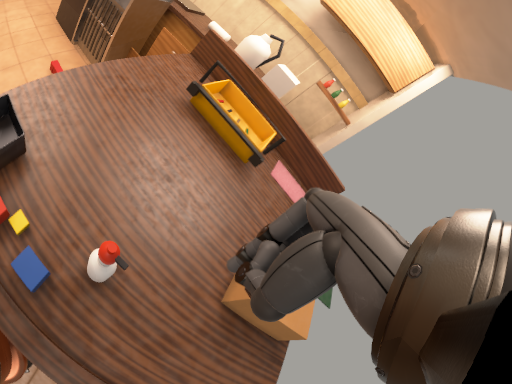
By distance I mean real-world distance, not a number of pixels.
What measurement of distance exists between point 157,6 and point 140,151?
167.5 centimetres

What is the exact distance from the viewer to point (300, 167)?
5.088ft

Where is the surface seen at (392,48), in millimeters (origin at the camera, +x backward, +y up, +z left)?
(-1436, 1386, -1319)

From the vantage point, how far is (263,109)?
4.598 ft

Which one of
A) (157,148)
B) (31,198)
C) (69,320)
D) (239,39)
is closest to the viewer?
(69,320)

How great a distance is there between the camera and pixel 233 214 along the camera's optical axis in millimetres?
934

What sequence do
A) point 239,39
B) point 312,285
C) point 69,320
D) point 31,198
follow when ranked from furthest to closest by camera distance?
point 239,39
point 31,198
point 69,320
point 312,285

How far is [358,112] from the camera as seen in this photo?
2.129m

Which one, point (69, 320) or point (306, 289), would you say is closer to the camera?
point (306, 289)

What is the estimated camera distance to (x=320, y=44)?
192.6cm

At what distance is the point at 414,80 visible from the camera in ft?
5.118

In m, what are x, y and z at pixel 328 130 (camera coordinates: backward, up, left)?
(-2.425, 0.748, -0.882)

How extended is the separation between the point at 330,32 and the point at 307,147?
1.624 m

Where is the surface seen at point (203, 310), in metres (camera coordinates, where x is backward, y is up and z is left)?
(-0.619, -0.393, 0.174)

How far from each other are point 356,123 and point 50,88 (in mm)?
2330

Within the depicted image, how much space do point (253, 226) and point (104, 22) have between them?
2.304m

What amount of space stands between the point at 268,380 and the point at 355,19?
268.2 cm

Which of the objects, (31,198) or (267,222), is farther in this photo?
(267,222)

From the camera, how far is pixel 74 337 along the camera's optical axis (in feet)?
0.994

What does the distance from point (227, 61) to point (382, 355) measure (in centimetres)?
157.7

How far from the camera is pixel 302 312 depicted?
0.732 m

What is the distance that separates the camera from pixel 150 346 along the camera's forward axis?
1.439 feet

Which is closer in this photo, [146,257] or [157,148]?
[146,257]
